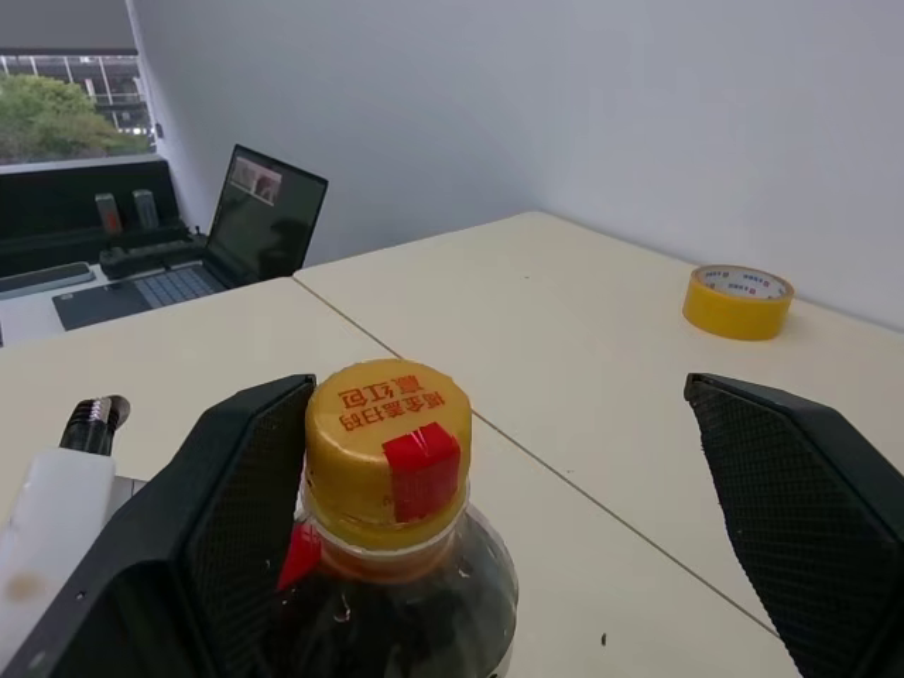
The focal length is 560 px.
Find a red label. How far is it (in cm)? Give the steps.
Location: (421, 458)
Edges: (418, 429), (433, 513)
Apparent size = √((433 - 418)² + (513 - 429)²) = 85 px
Actual size ≈ 1.3 cm
Distance from the camera = focal length × actual size / apparent size = 560 × 1.3 / 85 = 8.6 cm
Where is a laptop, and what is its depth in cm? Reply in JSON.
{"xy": [271, 201], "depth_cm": 88.2}
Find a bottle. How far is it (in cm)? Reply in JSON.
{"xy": [400, 585], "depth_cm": 9.4}
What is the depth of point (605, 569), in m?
0.278
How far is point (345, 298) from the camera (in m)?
0.561
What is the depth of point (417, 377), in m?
0.098
